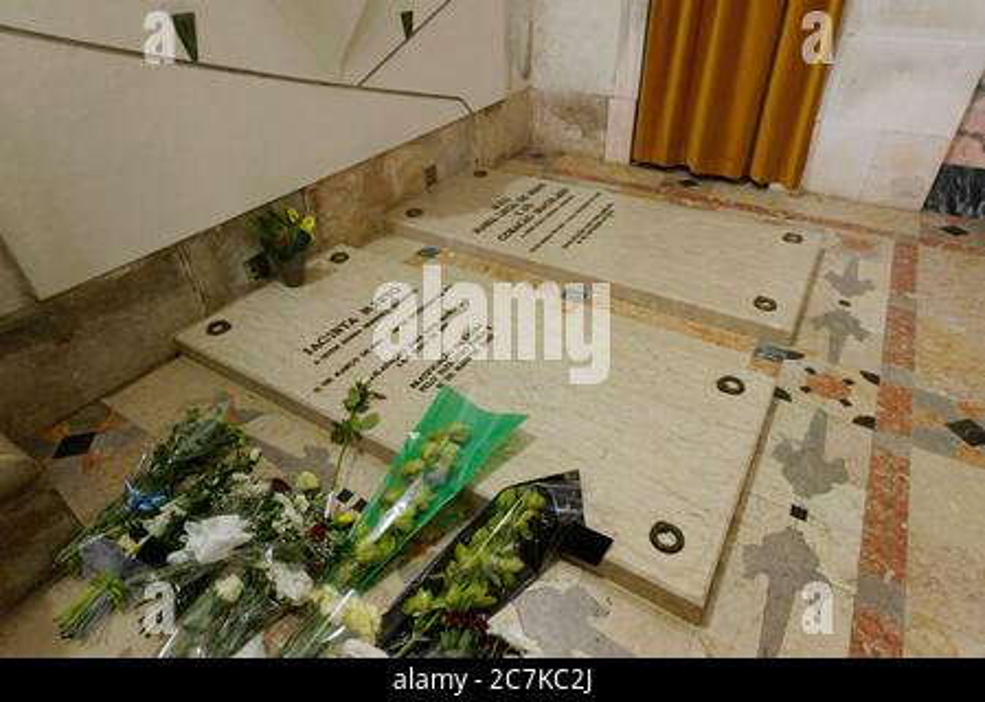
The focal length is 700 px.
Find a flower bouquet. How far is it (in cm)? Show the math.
Pixel: (404, 507)
Opposite edges: (290, 657), (479, 409)
Apparent span = sqrt((479 - 290)^2 + (657 - 409)^2) = 312 px
True span ≈ 61.8 cm
Distance = focal length * true span / apparent span = 700 * 61.8 / 312 = 138.7 cm
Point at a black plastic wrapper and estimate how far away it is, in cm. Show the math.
Pixel: (483, 571)
Opposite edges: (400, 657), (578, 474)
Apparent span = sqrt((578 - 400)^2 + (657 - 474)^2) = 255 px
True span ≈ 46.0 cm
Distance = focal length * true span / apparent span = 700 * 46.0 / 255 = 126.3 cm
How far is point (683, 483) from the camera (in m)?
1.45
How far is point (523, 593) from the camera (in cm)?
130.7
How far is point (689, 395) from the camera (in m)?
1.67
